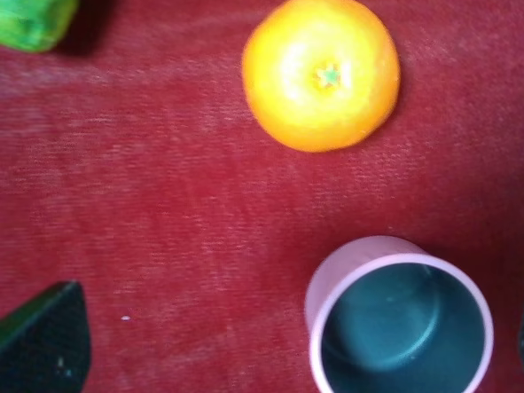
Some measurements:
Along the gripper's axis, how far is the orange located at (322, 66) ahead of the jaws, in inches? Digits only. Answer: 5.3
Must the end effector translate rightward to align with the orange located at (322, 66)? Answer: yes
